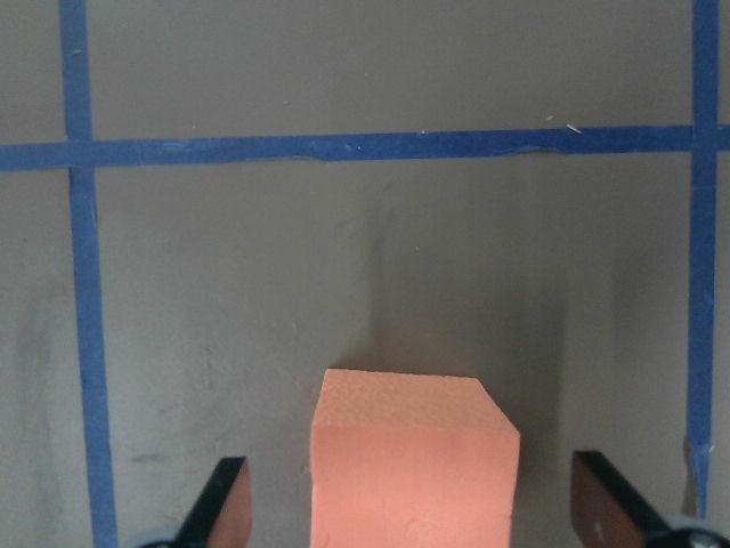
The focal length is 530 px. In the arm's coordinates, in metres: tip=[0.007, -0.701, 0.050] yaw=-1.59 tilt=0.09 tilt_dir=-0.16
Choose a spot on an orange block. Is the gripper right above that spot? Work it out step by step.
Orange block: at (416, 451)
Spot straight below the gripper: (406, 466)
Gap right in the image ≈ 0.002 m
Gap up in the image ≈ 0.008 m
Image right, in the arm's axes = (cos(yaw), sin(yaw)) = (cos(-1.59), sin(-1.59)) = (-0.019, -1.000)
Image up, in the arm's axes = (-sin(yaw), cos(yaw)) = (1.000, -0.019)
Move = gap right × image right + gap up × image up = 0.002 × (-0.019, -1.000) + 0.008 × (1.000, -0.019) = (0.008, -0.002) m
Goal = tip + move = (0.007, -0.701) + (0.008, -0.002) = (0.015, -0.703) m
Length of the move = √(0.008² + (-0.002)²) = 0.008 m
Lined up (within 0.02 m)? 0.008 < 0.02, so yes
